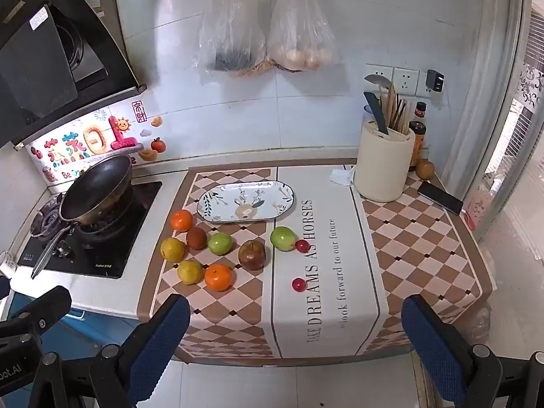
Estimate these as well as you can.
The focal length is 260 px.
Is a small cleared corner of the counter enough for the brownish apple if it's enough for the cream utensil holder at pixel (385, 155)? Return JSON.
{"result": "yes"}
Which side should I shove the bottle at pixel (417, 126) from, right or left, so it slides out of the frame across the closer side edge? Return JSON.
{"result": "left"}
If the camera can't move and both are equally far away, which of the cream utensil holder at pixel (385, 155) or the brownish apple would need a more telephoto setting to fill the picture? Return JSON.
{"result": "the brownish apple"}
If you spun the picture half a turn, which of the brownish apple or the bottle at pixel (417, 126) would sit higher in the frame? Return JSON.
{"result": "the brownish apple"}
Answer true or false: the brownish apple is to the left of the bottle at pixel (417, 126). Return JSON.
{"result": "true"}
